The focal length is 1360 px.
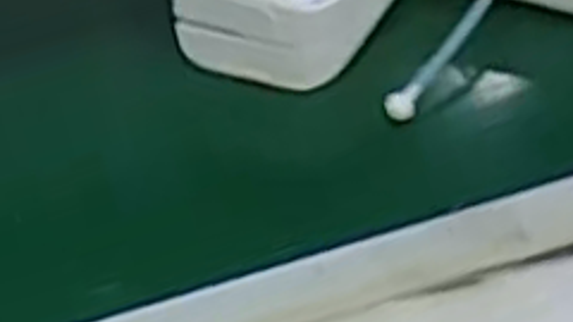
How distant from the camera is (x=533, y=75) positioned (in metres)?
0.777

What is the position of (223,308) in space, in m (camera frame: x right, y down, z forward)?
(-0.028, 0.065, 0.605)

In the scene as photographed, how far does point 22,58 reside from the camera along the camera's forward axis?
77.2cm

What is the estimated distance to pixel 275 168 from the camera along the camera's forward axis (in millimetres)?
734

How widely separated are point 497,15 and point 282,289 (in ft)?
0.800

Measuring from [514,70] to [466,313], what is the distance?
0.701 ft

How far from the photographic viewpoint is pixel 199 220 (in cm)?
74.4

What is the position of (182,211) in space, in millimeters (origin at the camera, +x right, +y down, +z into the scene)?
(-57, 27, 748)

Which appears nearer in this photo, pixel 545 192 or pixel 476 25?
pixel 545 192

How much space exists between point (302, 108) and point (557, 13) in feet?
0.551

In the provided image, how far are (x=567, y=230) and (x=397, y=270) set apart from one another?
87mm

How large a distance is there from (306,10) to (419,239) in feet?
0.490

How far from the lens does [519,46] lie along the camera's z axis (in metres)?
0.773

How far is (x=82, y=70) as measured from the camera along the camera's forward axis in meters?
0.765

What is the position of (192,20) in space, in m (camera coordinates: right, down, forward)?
(-0.051, -0.076, 0.737)

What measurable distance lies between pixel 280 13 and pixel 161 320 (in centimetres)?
18.9

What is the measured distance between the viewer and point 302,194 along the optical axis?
0.729 metres

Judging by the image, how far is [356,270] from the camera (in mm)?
616

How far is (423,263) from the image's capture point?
2.039 feet

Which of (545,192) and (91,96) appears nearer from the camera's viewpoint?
(545,192)

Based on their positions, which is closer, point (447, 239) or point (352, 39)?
point (447, 239)
